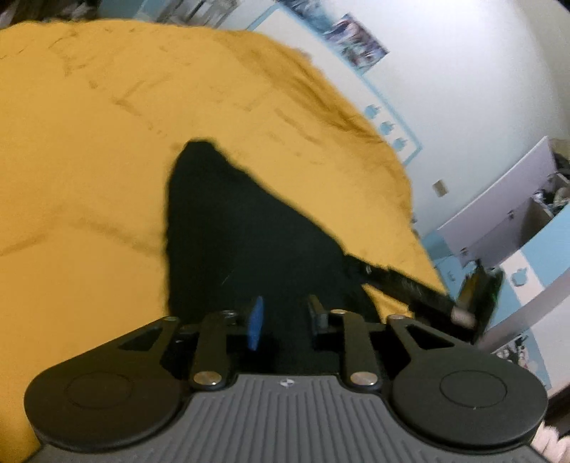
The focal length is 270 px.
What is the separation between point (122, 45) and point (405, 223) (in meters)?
1.40

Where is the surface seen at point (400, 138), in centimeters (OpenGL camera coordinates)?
(89.2, 76.9, -185.1)

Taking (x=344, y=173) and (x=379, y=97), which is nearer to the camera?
(x=344, y=173)

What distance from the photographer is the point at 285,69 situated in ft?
4.17

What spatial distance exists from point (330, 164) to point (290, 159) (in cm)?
34.4

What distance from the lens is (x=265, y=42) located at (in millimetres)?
1245

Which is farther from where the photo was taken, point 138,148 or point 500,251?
point 500,251

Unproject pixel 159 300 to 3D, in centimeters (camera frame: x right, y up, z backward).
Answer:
(-8.6, -4.3, -16.4)

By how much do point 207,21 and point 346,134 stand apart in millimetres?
1230

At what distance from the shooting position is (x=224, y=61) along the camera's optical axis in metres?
0.77

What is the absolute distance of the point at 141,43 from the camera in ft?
1.27

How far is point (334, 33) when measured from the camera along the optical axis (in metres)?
1.48

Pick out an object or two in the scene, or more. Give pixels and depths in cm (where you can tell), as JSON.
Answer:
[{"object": "yellow bedspread", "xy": [89, 142], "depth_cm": 19.1}, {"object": "small black garment", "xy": [232, 228]}]

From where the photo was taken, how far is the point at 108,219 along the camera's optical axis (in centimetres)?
16.7

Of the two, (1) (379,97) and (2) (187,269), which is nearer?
(2) (187,269)

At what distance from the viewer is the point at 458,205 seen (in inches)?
83.74

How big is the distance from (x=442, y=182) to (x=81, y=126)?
2452 mm

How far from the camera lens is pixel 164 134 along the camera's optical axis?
0.972 ft
